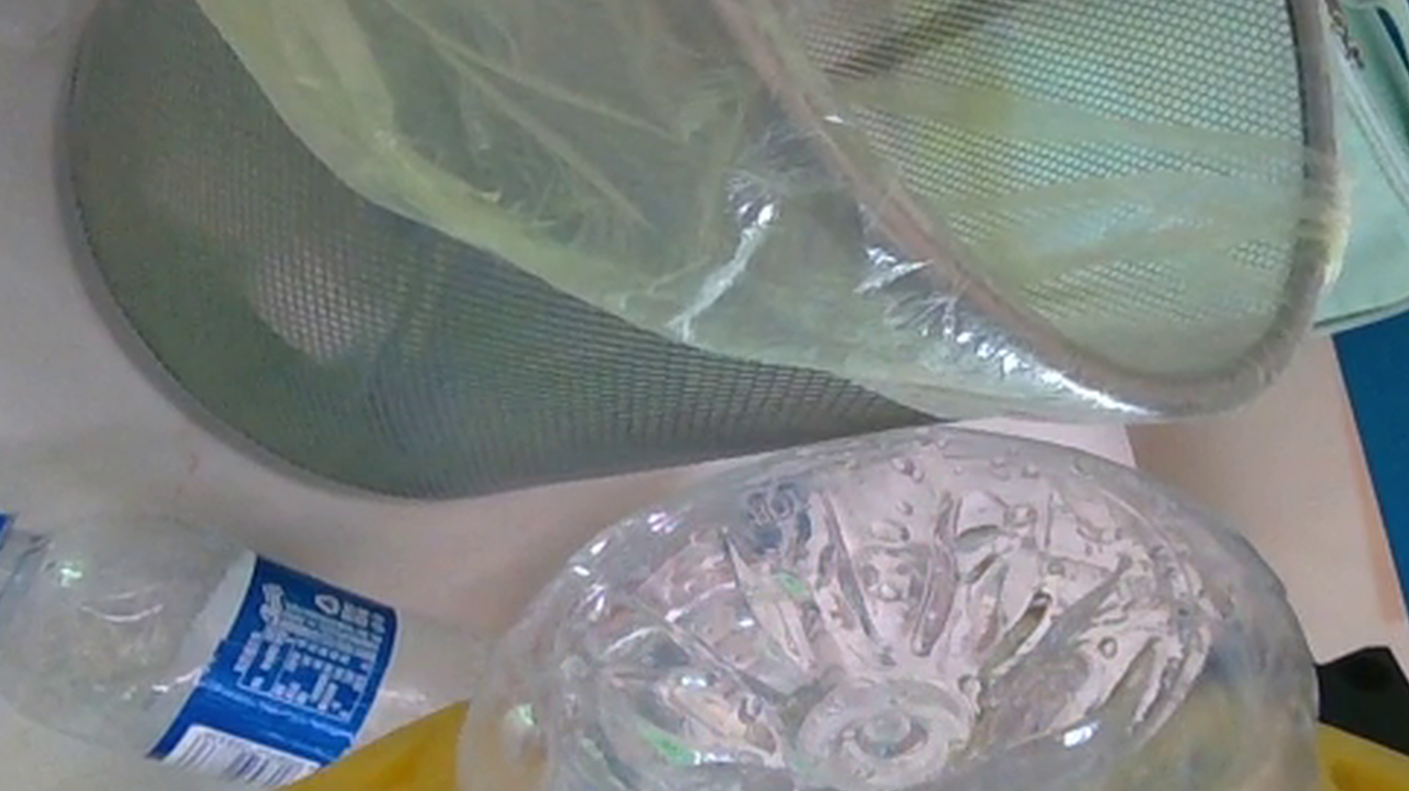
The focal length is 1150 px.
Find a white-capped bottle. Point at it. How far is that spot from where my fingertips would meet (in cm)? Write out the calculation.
Where the fingertips would meet: pixel (896, 790), depth ~ 9.4 cm
White-capped bottle: pixel (153, 640), depth ~ 28.0 cm
Forward = object depth - fingertip depth = 28.0 - 9.4 = 18.6 cm
Right of the fingertips ~ -18.0 cm
Down from the fingertips ~ 3.3 cm
Total distance = sqrt(forward**2 + right**2 + down**2) = sqrt(18.6**2 + (-18.0)**2 + 3.3**2) = 26.1 cm
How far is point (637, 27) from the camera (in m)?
0.147
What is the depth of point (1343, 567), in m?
0.744
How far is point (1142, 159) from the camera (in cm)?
33.8
